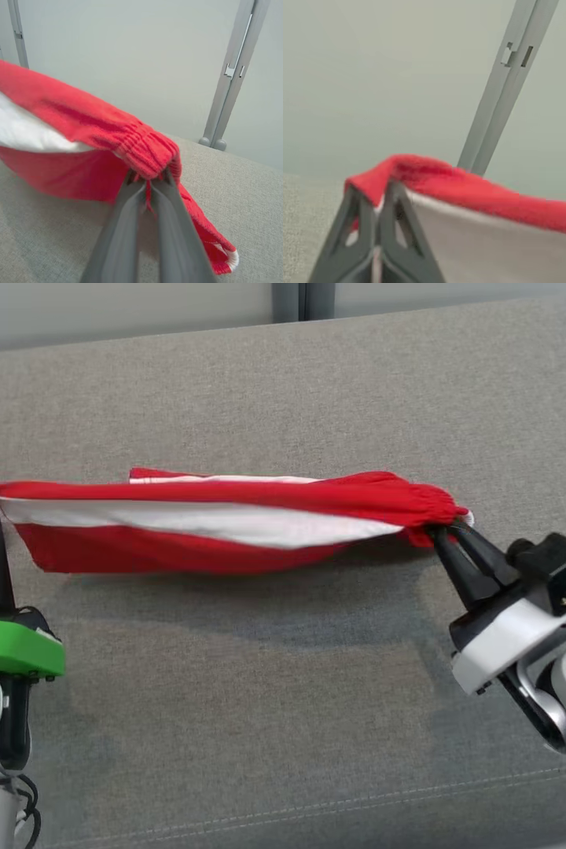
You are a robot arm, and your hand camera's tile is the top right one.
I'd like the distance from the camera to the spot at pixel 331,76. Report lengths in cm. roughly 62.3 cm
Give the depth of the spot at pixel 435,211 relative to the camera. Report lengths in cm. roughly 10.4 cm
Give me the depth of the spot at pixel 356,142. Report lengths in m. roughly 0.677 m
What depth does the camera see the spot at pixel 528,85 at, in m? roughly 0.713 m
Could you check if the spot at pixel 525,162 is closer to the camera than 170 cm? yes
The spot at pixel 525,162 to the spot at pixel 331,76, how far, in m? roughly 0.382 m
